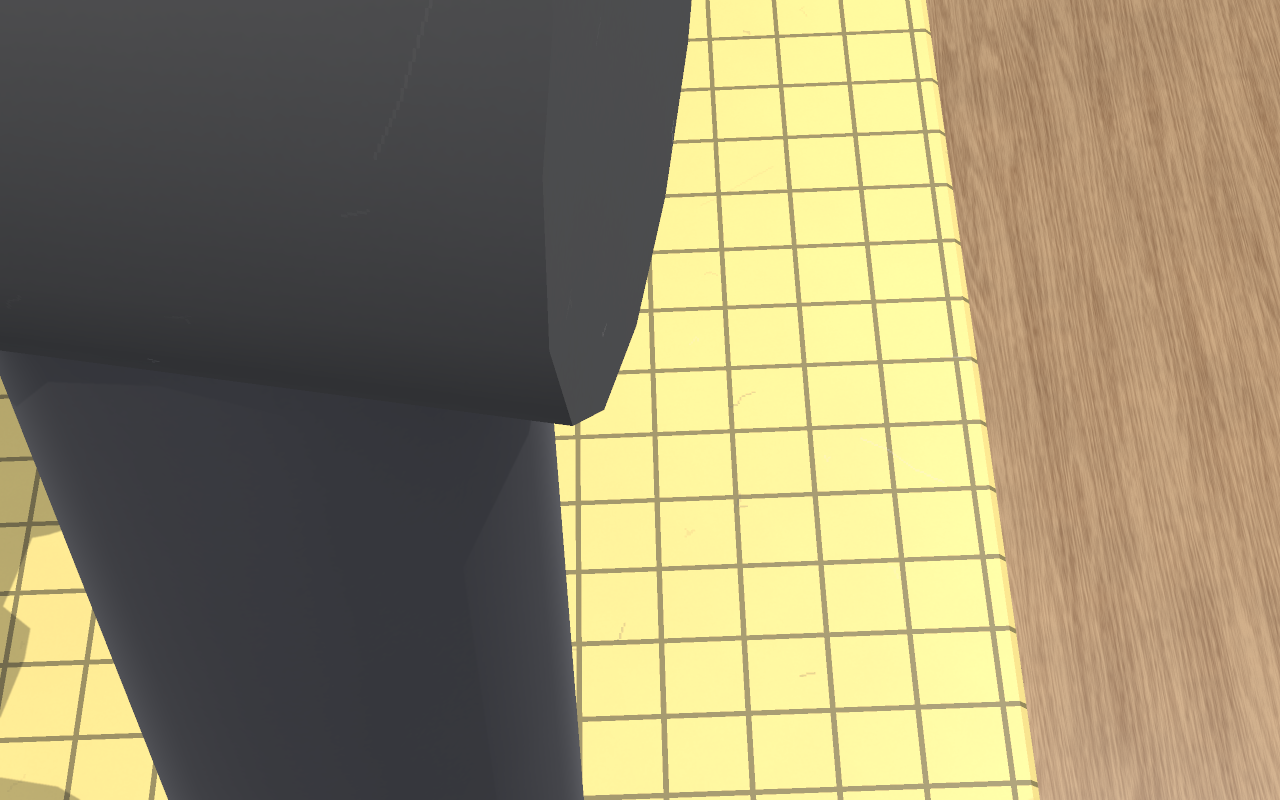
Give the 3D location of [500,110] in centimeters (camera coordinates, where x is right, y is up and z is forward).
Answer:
(-1.1, 2.2, 15.7)

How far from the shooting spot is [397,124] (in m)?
0.16

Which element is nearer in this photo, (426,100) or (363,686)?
(426,100)

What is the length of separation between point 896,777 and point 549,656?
0.28m

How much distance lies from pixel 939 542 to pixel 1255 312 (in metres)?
1.16

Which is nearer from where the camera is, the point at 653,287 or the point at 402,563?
the point at 402,563

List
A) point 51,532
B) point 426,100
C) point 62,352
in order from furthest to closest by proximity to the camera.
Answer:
1. point 51,532
2. point 62,352
3. point 426,100

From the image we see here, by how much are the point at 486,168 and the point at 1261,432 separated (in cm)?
150.5

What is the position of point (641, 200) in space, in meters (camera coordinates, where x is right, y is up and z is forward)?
(0.000, 0.021, 0.213)

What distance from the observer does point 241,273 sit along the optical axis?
0.562ft

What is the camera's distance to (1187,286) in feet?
5.45

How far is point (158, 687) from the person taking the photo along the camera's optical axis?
0.25 metres

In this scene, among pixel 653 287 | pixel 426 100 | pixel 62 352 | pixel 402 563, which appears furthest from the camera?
pixel 653 287

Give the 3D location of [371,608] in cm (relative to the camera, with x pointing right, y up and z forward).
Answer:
(-3.1, -2.4, 23.4)

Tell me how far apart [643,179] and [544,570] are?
6.8 centimetres

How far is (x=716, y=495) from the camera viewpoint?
22.87 inches

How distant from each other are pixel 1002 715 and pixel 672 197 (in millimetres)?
201

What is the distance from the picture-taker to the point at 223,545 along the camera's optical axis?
0.22 meters

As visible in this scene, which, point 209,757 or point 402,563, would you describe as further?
point 209,757

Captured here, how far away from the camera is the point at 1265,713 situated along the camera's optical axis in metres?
1.45

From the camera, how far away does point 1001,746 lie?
21.02 inches

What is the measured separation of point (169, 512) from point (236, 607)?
0.02 metres

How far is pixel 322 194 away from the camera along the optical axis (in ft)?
0.54
